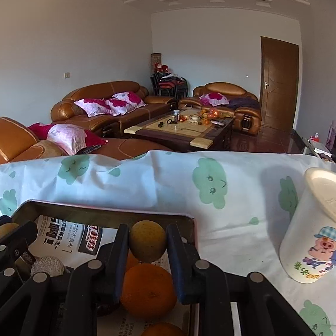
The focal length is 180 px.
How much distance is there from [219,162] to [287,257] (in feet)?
0.47

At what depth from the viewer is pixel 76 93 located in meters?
2.26

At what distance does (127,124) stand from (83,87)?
115.9cm

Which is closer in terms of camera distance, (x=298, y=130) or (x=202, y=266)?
(x=202, y=266)

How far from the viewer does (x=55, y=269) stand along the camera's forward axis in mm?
114

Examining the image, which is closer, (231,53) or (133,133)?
(133,133)

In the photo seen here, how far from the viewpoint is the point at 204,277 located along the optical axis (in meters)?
0.07

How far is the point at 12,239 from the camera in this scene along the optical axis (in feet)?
0.28

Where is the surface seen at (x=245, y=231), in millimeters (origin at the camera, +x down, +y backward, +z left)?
(74, -197, -97)

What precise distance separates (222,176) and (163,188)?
2.97 inches

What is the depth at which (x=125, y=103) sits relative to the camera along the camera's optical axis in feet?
8.43

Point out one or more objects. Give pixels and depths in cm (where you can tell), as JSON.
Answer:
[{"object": "similar yellow-brown fruit", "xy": [148, 242], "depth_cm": 10.1}, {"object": "lidded white mug", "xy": [325, 230]}, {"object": "newspaper-lined metal tray", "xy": [98, 212], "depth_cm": 17.0}]

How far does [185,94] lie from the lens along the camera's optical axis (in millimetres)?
3971

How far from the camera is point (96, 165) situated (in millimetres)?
220

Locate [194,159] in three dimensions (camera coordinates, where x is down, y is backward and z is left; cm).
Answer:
(-1.0, -22.9, -3.3)

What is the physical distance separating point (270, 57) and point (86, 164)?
4.39 meters

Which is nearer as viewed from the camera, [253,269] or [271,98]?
[253,269]

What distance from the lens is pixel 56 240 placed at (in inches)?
6.74
